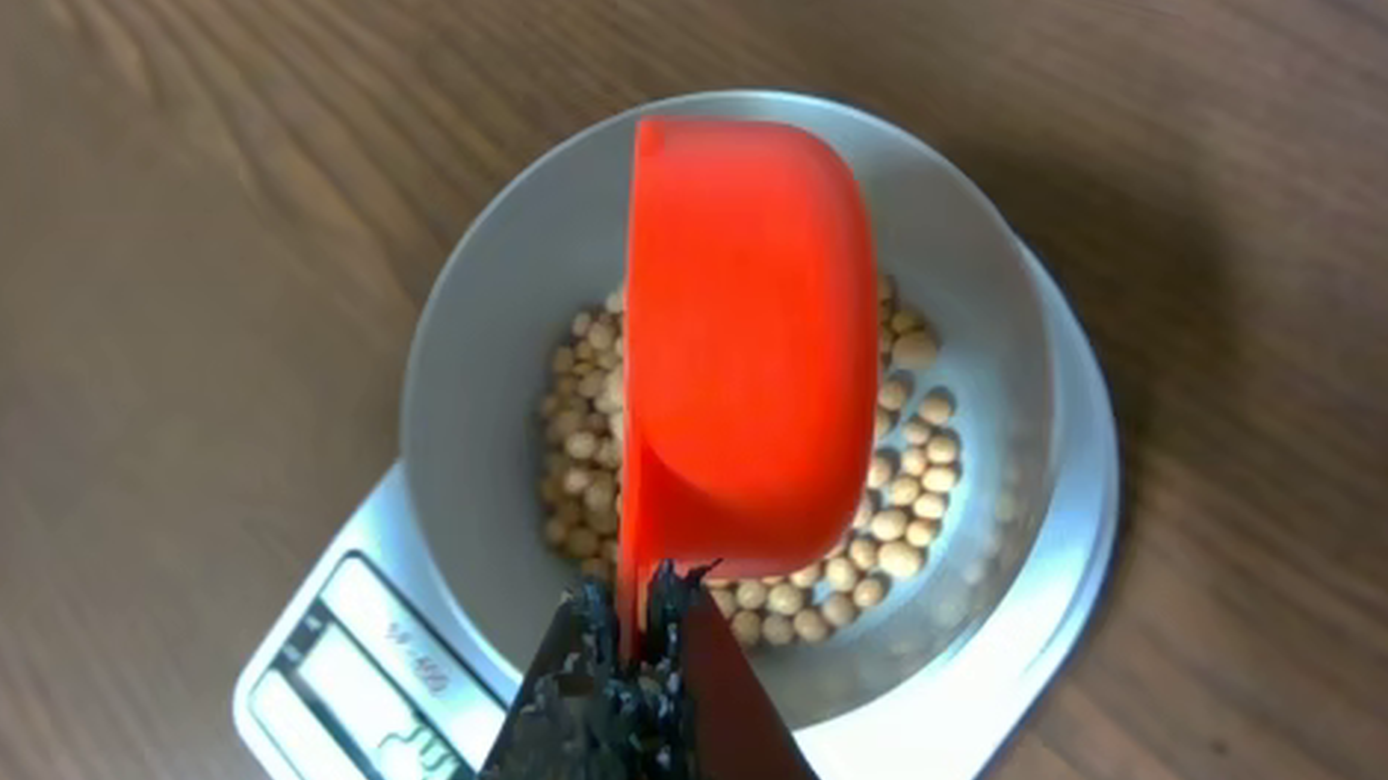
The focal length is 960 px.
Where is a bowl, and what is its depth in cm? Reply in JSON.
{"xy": [536, 264], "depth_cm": 20.9}
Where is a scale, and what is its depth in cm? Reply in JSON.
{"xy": [376, 686], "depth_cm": 24.4}
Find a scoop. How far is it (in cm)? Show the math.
Pixel: (751, 293)
Endpoints: (627, 369), (874, 376)
Apparent size = √((874 - 627)² + (376 - 369)²) = 247 px
Actual size ≈ 2.8 cm
Depth = focal length × actual size / apparent size = 960 × 2.8 / 247 = 10.9 cm
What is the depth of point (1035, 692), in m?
0.20
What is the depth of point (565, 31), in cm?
30.9
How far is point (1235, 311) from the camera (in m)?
0.22
